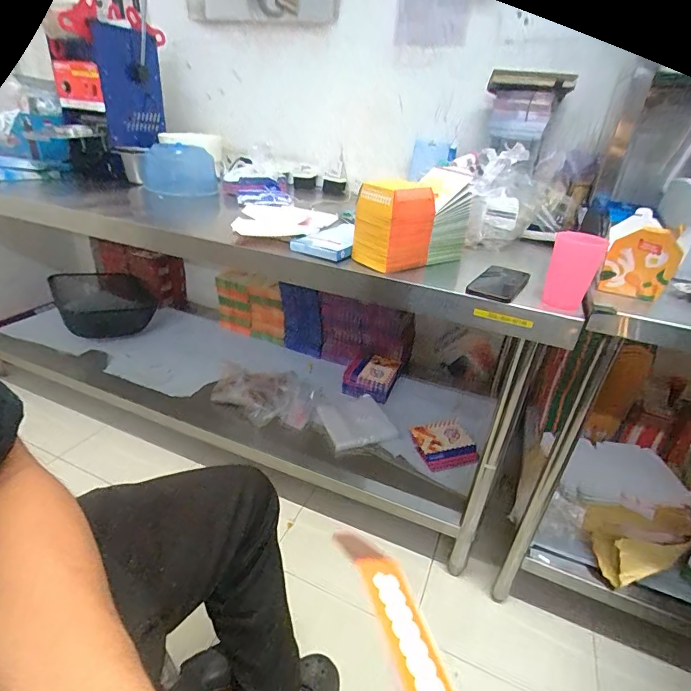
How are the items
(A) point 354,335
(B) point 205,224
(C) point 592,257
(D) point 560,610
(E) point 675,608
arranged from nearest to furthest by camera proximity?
(C) point 592,257, (E) point 675,608, (D) point 560,610, (B) point 205,224, (A) point 354,335

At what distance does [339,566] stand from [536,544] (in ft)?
1.663

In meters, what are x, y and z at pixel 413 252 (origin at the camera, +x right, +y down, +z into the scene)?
(0.134, -0.184, 0.822)

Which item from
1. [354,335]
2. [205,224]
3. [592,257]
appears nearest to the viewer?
[592,257]

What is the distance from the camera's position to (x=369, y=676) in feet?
2.989

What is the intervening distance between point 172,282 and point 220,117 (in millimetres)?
741

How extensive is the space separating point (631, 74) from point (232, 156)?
4.064ft

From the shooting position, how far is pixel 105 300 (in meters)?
1.897

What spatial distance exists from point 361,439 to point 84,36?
1.481 metres

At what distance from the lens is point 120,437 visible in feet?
4.732

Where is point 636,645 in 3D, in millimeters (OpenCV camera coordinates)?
(675, 696, 965)

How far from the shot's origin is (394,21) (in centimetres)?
129.3

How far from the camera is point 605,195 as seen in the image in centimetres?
106.5

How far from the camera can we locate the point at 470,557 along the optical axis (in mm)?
1149

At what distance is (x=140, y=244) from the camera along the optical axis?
98.0cm

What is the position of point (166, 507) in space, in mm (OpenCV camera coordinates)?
(-299, 270, 694)

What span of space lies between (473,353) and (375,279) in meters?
0.889

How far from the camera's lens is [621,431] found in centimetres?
130.1

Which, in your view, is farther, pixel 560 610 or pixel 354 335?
pixel 354 335

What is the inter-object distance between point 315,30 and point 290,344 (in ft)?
3.571

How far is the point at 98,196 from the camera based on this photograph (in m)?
1.389

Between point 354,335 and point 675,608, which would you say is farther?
point 354,335

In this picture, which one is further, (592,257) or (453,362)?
(453,362)
